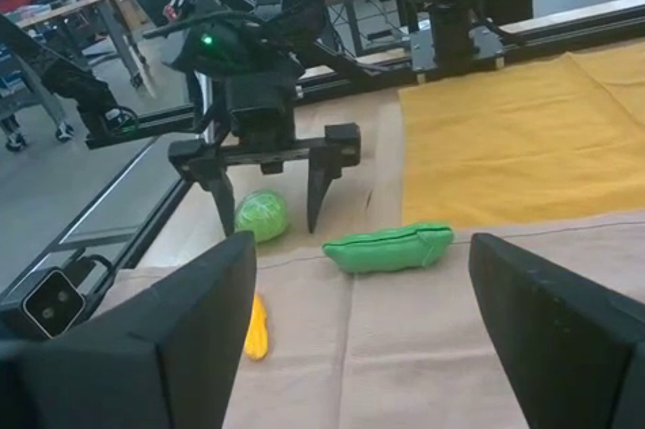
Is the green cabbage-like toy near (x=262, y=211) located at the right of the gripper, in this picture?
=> no
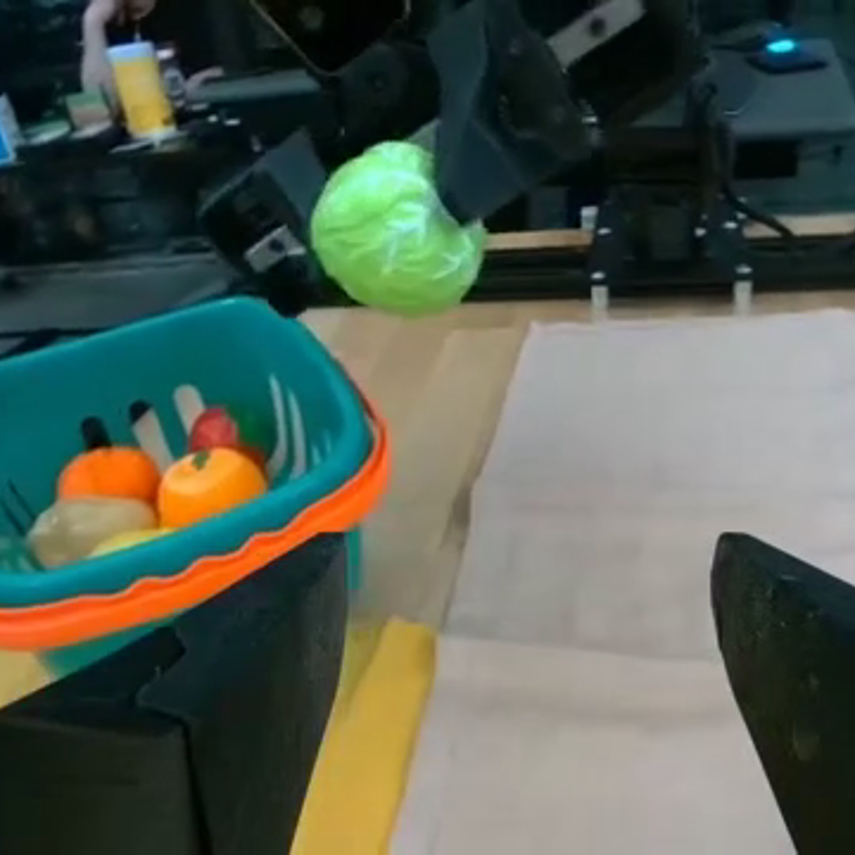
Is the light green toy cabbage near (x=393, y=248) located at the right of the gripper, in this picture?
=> no
